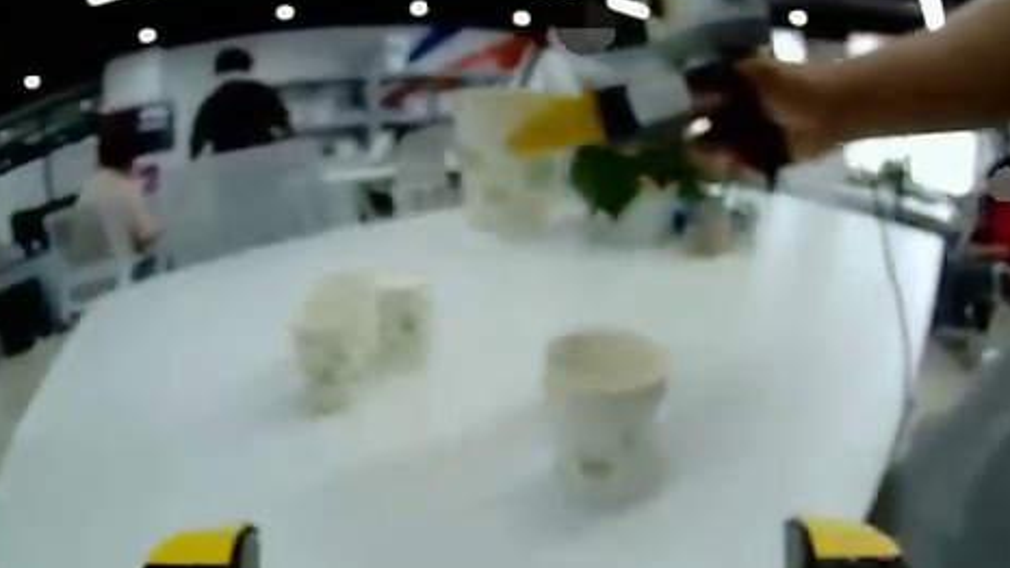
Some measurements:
1. Say the depth of the cup near (618, 443).
0.250 m
2. Please work out how wide the cup near (618, 443) is.
0.057 m
